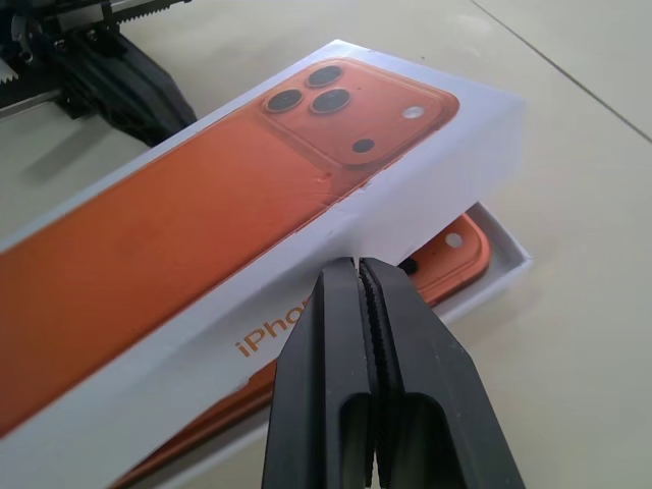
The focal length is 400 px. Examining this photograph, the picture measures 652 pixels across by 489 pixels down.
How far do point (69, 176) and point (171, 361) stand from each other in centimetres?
15.0

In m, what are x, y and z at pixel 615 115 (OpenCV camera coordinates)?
(0.151, -0.066, 0.203)

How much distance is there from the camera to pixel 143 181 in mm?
131

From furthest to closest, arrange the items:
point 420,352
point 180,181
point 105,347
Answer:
point 180,181
point 105,347
point 420,352

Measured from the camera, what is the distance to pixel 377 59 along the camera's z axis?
147 millimetres

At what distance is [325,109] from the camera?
0.134m

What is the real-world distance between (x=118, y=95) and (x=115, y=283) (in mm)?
89

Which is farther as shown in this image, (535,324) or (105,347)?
(535,324)

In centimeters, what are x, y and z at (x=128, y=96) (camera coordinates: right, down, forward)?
(-7.5, -5.8, 15.6)

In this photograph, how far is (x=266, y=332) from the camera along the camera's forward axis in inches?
3.86

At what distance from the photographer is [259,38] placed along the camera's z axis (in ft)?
0.815

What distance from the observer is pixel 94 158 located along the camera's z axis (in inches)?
7.83

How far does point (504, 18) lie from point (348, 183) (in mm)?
221

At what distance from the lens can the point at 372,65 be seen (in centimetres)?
14.5

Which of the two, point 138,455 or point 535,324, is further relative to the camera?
point 535,324

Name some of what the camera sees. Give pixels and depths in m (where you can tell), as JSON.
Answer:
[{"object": "white box", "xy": [506, 271]}, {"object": "orange phone", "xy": [453, 256], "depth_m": 0.132}]

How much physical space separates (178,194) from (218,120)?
0.123 ft

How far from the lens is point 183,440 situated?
11.1 centimetres
